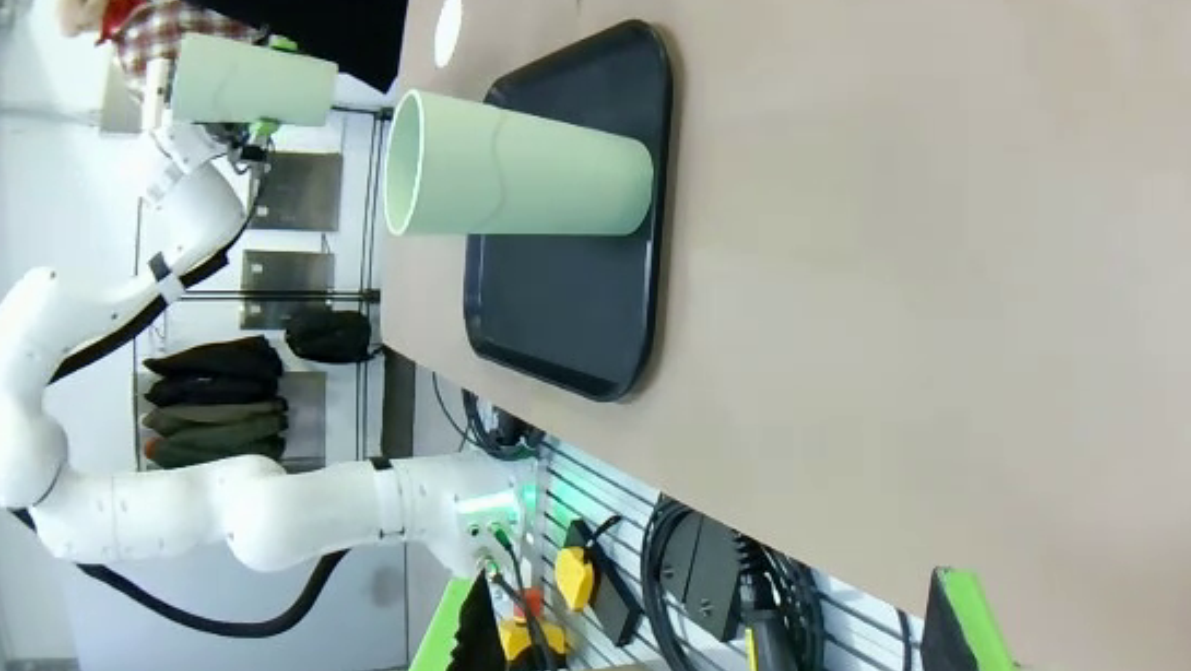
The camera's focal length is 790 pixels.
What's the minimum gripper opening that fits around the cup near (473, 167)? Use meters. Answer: 0.072 meters.
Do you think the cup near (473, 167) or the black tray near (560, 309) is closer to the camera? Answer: The cup.
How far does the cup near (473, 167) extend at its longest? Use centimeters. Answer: 17.3 centimeters.
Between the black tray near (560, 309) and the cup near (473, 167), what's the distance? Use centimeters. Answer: 20.5 centimeters.
